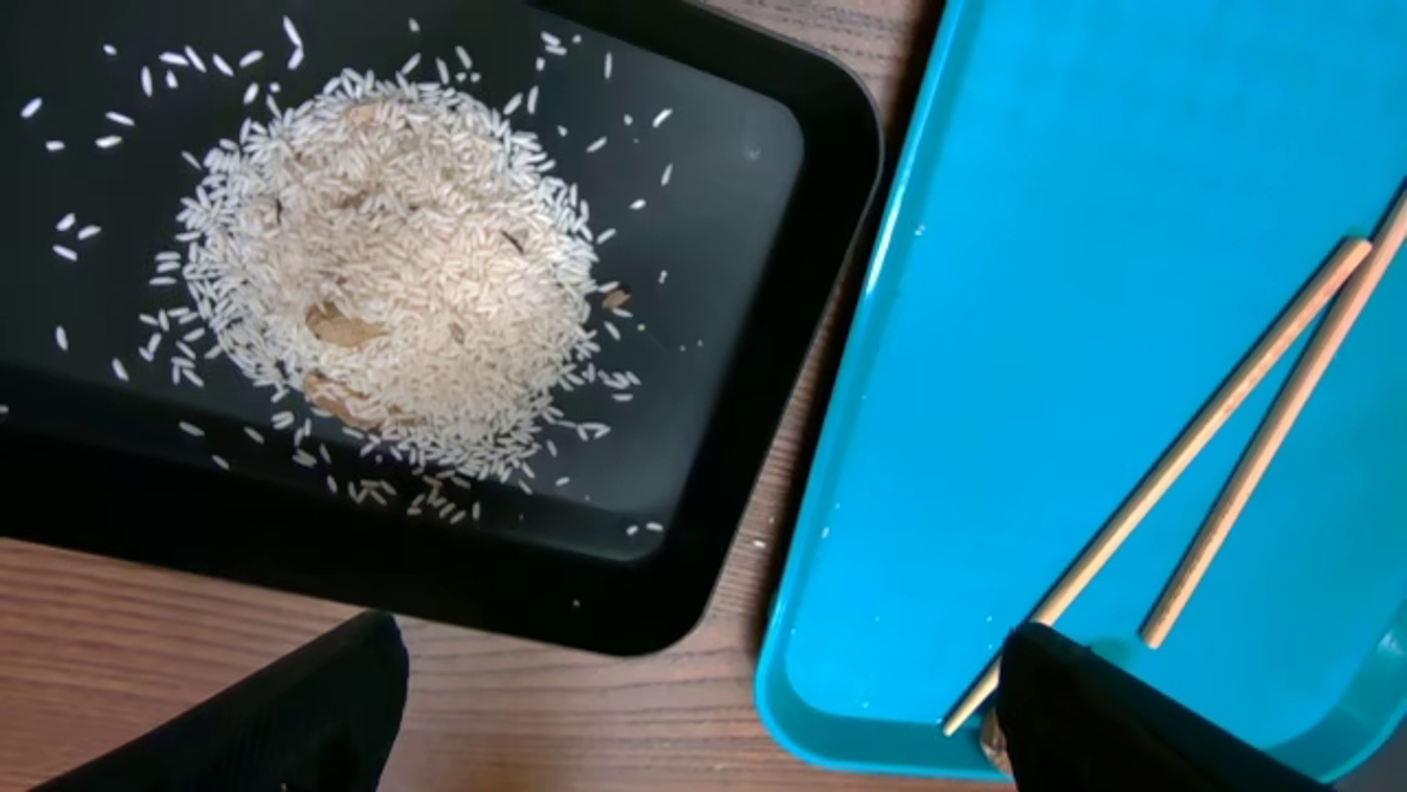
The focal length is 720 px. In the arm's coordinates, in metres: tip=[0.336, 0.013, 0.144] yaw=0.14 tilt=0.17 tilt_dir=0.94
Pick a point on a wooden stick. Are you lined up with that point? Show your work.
Wooden stick: at (1335, 271)
Spot straight below the gripper: (650, 352)
Offset right in the image ≈ 0.238 m
Offset up in the image ≈ 0.027 m
Image right, in the arm's axes = (cos(yaw), sin(yaw)) = (cos(0.14), sin(0.14)) = (0.990, 0.140)
Image up, in the arm's axes = (-sin(yaw), cos(yaw)) = (-0.140, 0.990)
Move = offset right × image right + offset up × image up = 0.238 × (0.990, 0.140) + 0.027 × (-0.140, 0.990) = (0.232, 0.060) m
Target = tip + move = (0.336, 0.013) + (0.232, 0.060) = (0.568, 0.073) m
Length of the move = √(0.232² + 0.060²) = 0.240 m
Lined up (within 0.02 m)? 0.240 ≥ 0.02, so no
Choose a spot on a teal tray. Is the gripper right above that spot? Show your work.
Teal tray: at (1155, 152)
Spot straight below the gripper: (650, 352)
Offset right in the image ≈ 0.164 m
Offset up in the image ≈ 0.065 m
Image right, in the arm's axes = (cos(yaw), sin(yaw)) = (cos(0.14), sin(0.14)) = (0.990, 0.140)
Image up, in the arm's axes = (-sin(yaw), cos(yaw)) = (-0.140, 0.990)
Move = offset right × image right + offset up × image up = 0.164 × (0.990, 0.140) + 0.065 × (-0.140, 0.990) = (0.153, 0.087) m
Target = tip + move = (0.336, 0.013) + (0.153, 0.087) = (0.489, 0.100) m
Length of the move = √(0.153² + 0.087²) = 0.176 m
Lined up (within 0.02 m)? 0.176 ≥ 0.02, so no
